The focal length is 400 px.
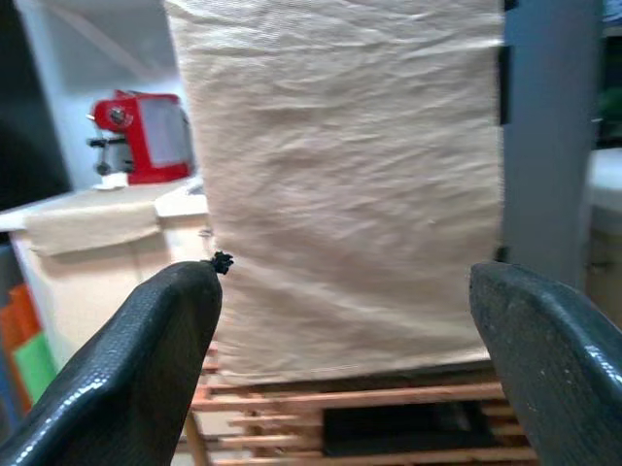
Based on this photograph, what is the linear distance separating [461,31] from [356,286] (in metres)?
0.273

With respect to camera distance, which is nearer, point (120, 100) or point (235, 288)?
point (235, 288)

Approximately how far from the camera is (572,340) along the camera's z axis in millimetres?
62

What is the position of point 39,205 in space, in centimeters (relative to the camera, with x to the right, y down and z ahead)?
(-71.8, -7.4, 103.7)

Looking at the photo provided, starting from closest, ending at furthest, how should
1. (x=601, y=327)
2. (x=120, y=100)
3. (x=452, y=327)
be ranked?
(x=601, y=327)
(x=452, y=327)
(x=120, y=100)

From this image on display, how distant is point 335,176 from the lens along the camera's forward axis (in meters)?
0.406

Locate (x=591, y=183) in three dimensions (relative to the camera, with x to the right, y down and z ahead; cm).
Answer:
(29.6, -5.2, 41.7)

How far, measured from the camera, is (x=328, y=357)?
1.553 feet

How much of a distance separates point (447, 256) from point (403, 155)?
0.120 meters

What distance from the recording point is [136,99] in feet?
3.825

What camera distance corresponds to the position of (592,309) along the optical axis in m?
0.067

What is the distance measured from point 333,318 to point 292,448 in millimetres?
365

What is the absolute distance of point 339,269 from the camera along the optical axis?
437mm

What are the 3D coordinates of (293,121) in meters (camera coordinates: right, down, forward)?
(-0.020, -0.111, 0.394)

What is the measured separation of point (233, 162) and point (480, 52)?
0.260 m

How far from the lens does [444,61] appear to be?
1.207 ft

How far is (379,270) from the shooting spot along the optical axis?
1.425 ft

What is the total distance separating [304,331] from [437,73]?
1.015ft

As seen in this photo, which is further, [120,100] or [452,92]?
[120,100]

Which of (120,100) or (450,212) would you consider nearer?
(450,212)

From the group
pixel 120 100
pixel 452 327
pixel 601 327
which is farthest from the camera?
pixel 120 100

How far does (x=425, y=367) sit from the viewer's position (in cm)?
47.1

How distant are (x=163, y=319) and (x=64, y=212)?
1.016 metres
